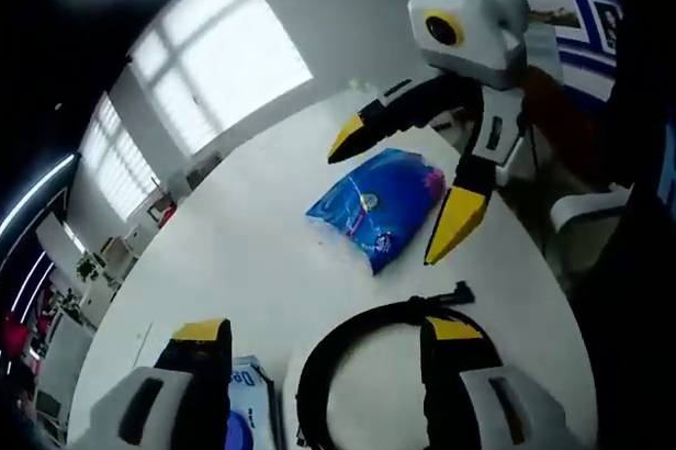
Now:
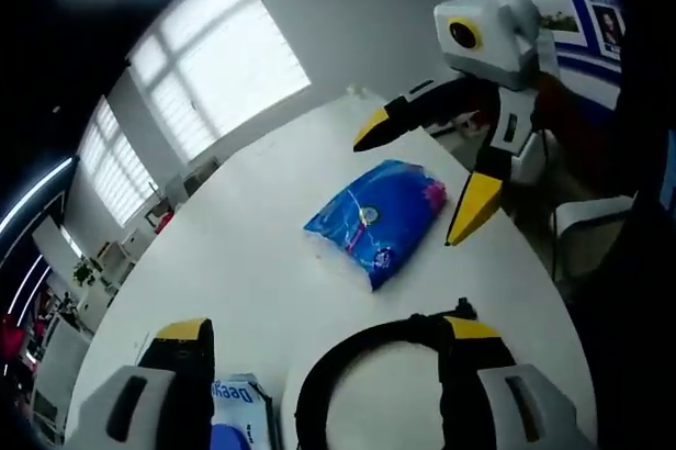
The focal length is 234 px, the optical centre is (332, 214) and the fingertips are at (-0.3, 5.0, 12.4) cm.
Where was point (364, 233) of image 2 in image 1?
[365, 218]
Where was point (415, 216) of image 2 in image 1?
[414, 203]
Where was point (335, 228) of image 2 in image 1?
[336, 214]
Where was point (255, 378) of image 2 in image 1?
[257, 360]
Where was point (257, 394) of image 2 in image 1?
[259, 377]
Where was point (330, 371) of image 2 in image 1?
[331, 354]
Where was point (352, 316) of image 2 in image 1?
[353, 299]
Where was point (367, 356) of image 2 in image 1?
[367, 337]
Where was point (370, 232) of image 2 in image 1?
[370, 217]
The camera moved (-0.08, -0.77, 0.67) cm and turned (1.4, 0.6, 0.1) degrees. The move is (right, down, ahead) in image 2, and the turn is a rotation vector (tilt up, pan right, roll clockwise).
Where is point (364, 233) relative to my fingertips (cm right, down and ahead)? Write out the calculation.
In image 1: (365, 218)
Lens distortion: small
Without the rotation = (365, 218) rotated by (-1.4, -0.6, -0.1) degrees = (363, 224)
Shift in y = 224 − 233 = -9 px, too small to triangulate
Depth by eye ≈ 20.1 cm
Right of the camera = (x − centre x) × depth ÷ focal length = (364 − 332) × 20.1 ÷ 234 = 2.7 cm
Down from the camera = (y − centre y) × depth ÷ focal length = (233 − 214) × 20.1 ÷ 234 = 1.6 cm
Offset = (right, down, depth) − fingertips = (2.7, 1.6, 20.1) − (-0.3, 5.0, 12.4) = (3.0, -3.4, 7.7) cm
Between the fingers? no
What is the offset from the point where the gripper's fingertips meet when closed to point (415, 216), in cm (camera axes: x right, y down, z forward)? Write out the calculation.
In image 1: (414, 203)
Lens distortion: small
Without the rotation = (414, 203) rotated by (-1.4, -0.6, -0.1) degrees = (411, 209)
Shift in y = 209 − 216 = -7 px, too small to triangulate
Depth by eye ≈ 20.6 cm
Right of the camera ≈ 7.7 cm
Down from the camera ≈ 0.2 cm
Offset = (right, down, depth) − fingertips = (7.7, 0.2, 20.6) − (-0.3, 5.0, 12.4) = (8.0, -4.8, 8.2) cm
Between the fingers? no
